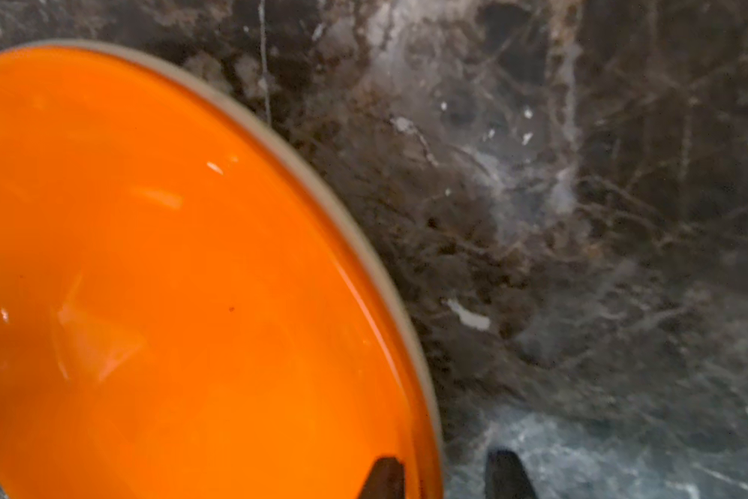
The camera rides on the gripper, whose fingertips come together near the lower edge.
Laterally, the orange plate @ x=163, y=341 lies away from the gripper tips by 0.07 meters to the left.
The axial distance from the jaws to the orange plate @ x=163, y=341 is 0.04 meters.
